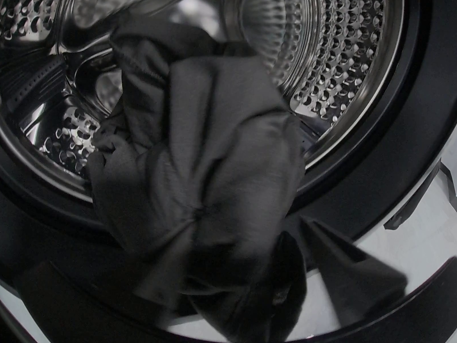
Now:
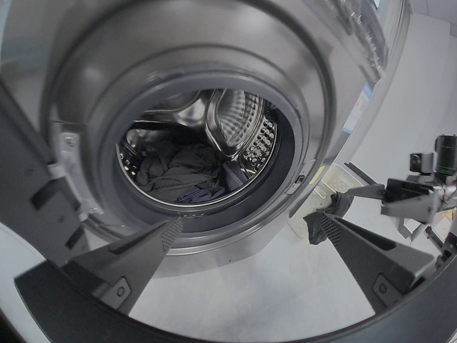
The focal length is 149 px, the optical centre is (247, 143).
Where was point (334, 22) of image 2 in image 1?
out of view
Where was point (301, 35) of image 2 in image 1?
out of view
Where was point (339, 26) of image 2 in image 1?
out of view
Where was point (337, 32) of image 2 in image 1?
out of view
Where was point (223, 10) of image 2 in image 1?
out of view
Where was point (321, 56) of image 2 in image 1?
out of view
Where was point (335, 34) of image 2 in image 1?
out of view
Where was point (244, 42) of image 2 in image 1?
out of view
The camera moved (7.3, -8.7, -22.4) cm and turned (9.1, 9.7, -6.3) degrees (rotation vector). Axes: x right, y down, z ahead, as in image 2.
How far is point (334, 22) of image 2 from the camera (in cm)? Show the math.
Match in image 1: out of view, so can't triangulate
Depth by eye ≈ 13.3 cm
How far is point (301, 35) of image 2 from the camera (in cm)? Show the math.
Match in image 1: out of view, so can't triangulate
Depth by eye ≈ 13.6 cm
